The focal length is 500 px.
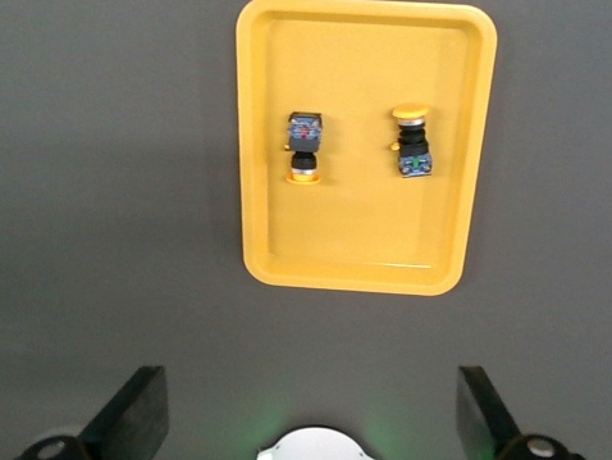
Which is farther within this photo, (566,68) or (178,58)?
(178,58)

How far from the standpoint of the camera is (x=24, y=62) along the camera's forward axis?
57.6 cm

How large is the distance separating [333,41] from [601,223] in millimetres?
380

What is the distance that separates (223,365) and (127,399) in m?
0.609

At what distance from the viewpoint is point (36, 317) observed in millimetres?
723

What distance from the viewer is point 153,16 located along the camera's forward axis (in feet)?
1.767

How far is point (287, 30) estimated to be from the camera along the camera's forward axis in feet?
1.718

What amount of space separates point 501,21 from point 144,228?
487 mm

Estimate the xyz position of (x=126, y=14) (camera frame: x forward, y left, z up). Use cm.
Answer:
(54.1, 19.6, 23.6)

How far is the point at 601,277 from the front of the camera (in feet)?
1.959

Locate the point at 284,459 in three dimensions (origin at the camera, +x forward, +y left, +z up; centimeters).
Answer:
(72.3, 2.9, -32.7)

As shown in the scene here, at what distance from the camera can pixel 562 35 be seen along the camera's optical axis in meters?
0.493

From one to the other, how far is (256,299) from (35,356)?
35.4 centimetres

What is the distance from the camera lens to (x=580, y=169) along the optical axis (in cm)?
54.7

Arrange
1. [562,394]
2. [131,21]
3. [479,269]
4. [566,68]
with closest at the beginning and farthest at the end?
[566,68] < [131,21] < [479,269] < [562,394]

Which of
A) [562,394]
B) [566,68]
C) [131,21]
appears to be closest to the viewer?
[566,68]

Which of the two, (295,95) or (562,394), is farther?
(562,394)

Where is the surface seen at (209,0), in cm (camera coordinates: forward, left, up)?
(52.4, 10.3, 24.5)

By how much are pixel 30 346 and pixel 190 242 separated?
312 mm

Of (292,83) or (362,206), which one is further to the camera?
(362,206)

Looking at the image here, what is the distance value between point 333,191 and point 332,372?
269mm

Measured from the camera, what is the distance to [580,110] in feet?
1.711

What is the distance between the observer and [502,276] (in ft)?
2.010
